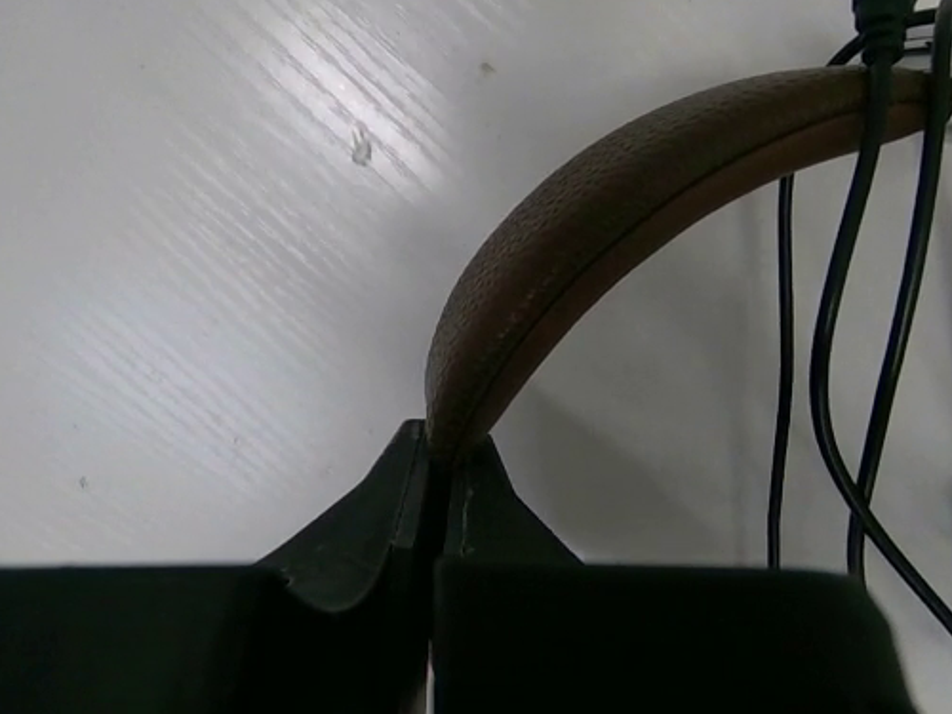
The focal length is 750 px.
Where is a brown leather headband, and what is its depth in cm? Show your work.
Location: (678, 162)
Edges: (426, 377), (821, 69)
Size in the image = √((821 - 426)² + (377 - 69)²) = 501 px
Physical size ≈ 7.7 cm
Depth = focal length × physical size / size in the image = 750 × 7.7 / 501 = 11.5 cm
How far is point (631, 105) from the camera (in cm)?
16.9
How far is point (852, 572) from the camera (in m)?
0.20
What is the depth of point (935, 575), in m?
0.20
